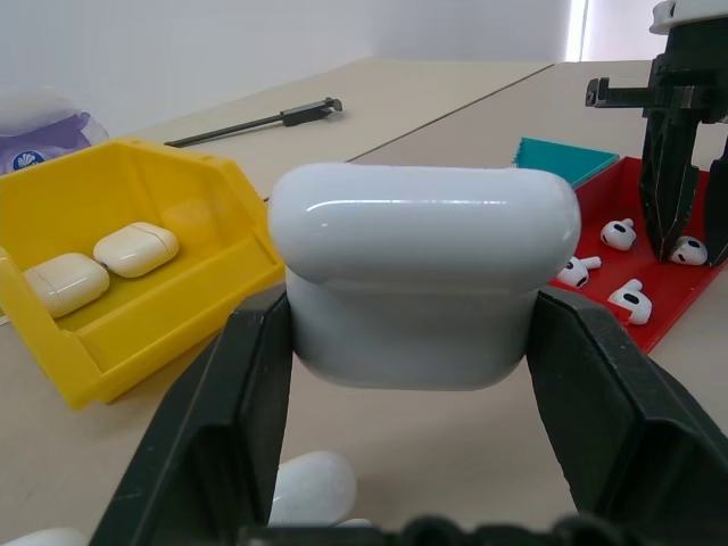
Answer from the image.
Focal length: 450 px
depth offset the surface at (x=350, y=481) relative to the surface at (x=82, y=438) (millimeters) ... -44
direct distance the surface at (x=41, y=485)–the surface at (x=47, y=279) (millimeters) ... 137
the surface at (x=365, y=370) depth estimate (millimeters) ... 89
